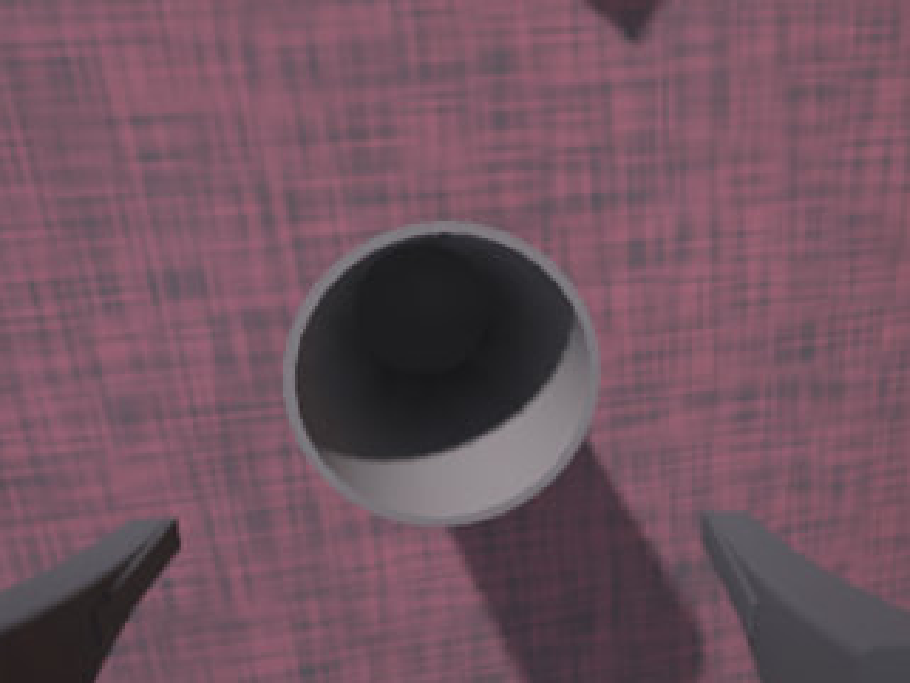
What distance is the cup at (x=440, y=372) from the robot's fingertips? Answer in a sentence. From the end effector fingertips to the cup at (x=440, y=372) it is 8 in.
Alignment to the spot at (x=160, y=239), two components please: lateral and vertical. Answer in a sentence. Lining up the fingers on the spot at (x=160, y=239) means moving them 5 in left and 1 in up.
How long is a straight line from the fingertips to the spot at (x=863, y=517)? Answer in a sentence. Distance from the claw tips to the spot at (x=863, y=517) is estimated at 13 in.
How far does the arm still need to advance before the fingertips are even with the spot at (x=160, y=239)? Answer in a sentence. For the fingertips to be even with the spot at (x=160, y=239), the arm must advance 7 in.
